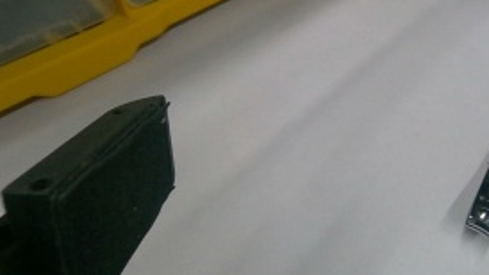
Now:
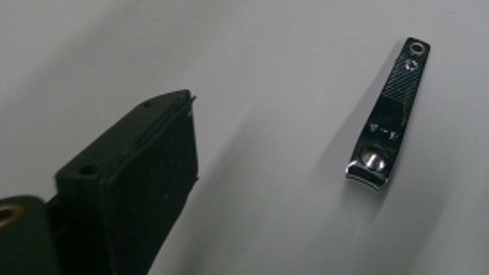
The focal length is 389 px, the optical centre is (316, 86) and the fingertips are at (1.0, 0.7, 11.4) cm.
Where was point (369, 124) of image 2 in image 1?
[479, 196]
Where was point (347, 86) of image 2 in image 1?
[458, 174]
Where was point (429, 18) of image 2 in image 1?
out of view
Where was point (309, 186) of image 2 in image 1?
[439, 231]
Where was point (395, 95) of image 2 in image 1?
out of view
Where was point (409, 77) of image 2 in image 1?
out of view
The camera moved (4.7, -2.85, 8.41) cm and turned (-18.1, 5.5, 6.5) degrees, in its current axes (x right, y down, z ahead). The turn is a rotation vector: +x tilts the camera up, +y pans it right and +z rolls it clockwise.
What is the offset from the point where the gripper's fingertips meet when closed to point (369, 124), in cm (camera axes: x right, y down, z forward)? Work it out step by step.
Same point in image 1: (479, 196)
Lens distortion: small
Without the rotation = (479, 196) rotated by (18.1, -5.5, -6.5) degrees = (436, 53)
Disparity in y = 53 - 124 = -71 px
Pixels from centre = 53 - 86 = -33 px
Depth = (focal length * move down - pixels from centre * move ahead) / disparity = (389 * (-2.85) - (-33) * 8.41) / (-71) = (-1108.65 - (-277.53)) / (-71) = -831.12 / (-71) = 11.7 cm
Right of the camera = (x - centre x) * depth / focal length = (369 - 316) * 11.7 / 389 = 1.6 cm
Down from the camera = (y - centre y) * depth / focal length = (124 - 86) * 11.7 / 389 = 1.1 cm
From the fingertips = (right, down, depth) - fingertips = (1.6, 1.1, 11.7) - (1.0, 0.7, 11.4) = (0.6, 0.4, 0.3) cm
Is that point where the fingertips would close? yes
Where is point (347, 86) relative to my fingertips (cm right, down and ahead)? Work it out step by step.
Same point in image 1: (458, 174)
Lens distortion: small
Without the rotation = (458, 174) rotated by (18.1, -5.5, -6.5) degrees = (417, 35)
Disparity in x = 417 - 347 = 70 px
Pixels from centre = 417 - 316 = 101 px
Depth = (focal length * move right - pixels from centre * move ahead) / disparity = (389 * 4.7 - 101 * 8.41) / 70 = (1828.3 - 849.41) / 70 = 978.89 / 70 = 14.0 cm
Right of the camera = (x - centre x) * depth / focal length = (347 - 316) * 14.0 / 389 = 1.1 cm
Down from the camera = (y - centre y) * depth / focal length = (86 - 86) * 14.0 / 389 = 0.0 cm
From the fingertips = (right, down, depth) - fingertips = (1.1, 0.0, 14.0) - (1.0, 0.7, 11.4) = (0.1, -0.7, 2.6) cm
Is that point where the fingertips would close? no
